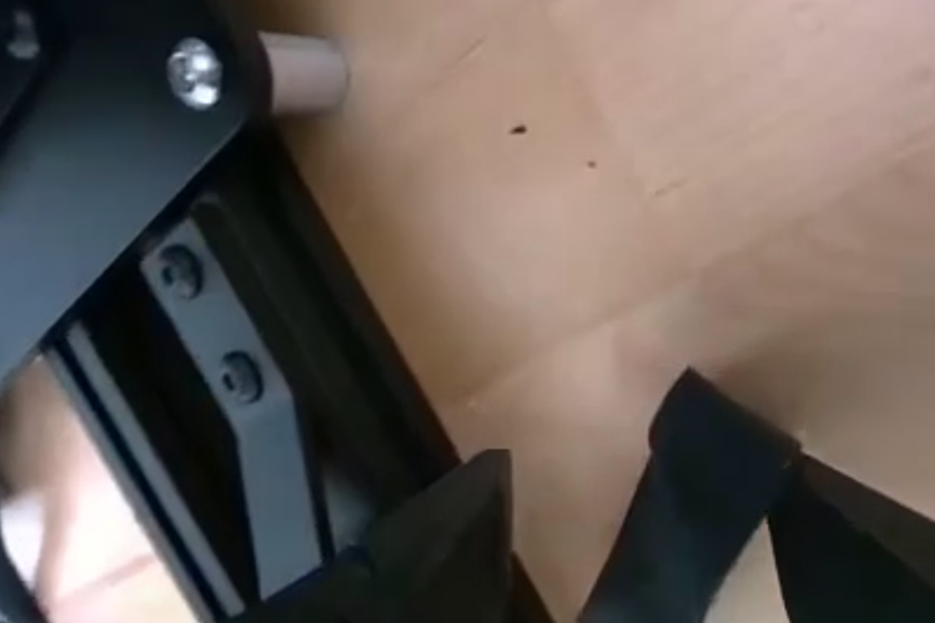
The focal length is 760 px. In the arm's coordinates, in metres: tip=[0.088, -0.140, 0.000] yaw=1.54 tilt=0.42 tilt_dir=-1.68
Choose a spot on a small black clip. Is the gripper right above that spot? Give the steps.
Small black clip: at (691, 520)
Spot straight below the gripper: (645, 476)
Gap right in the image ≈ 0.007 m
Gap up in the image ≈ -0.006 m
Image right, in the arm's axes = (cos(yaw), sin(yaw)) = (cos(1.54), sin(1.54)) = (0.031, 1.000)
Image up, in the arm's axes = (-sin(yaw), cos(yaw)) = (-1.000, 0.031)
Move = gap right × image right + gap up × image up = 0.007 × (0.031, 1.000) + (-0.006) × (-1.000, 0.031) = (0.006, 0.007) m
Goal = tip + move = (0.088, -0.140) + (0.006, 0.007) = (0.094, -0.133) m
Distance to move = √(0.006² + 0.007²) = 0.009 m
Lined up (within 0.02 m)? 0.009 < 0.02, so yes
